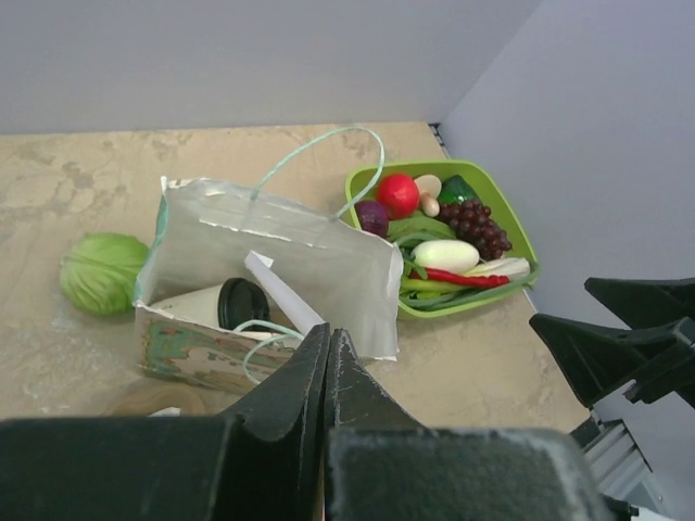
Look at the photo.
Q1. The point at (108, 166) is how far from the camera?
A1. 603 millimetres from the camera.

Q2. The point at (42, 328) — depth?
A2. Approximately 483 millimetres.

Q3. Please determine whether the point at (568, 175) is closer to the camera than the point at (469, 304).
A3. No

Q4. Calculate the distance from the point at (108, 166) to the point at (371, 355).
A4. roughly 484 millimetres

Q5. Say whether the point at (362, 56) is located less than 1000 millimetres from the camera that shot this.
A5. Yes

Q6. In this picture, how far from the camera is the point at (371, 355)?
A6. I'd estimate 385 millimetres.

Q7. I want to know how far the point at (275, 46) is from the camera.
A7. Looks like 622 millimetres.

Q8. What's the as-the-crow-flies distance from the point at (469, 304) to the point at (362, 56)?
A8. The distance is about 451 millimetres.

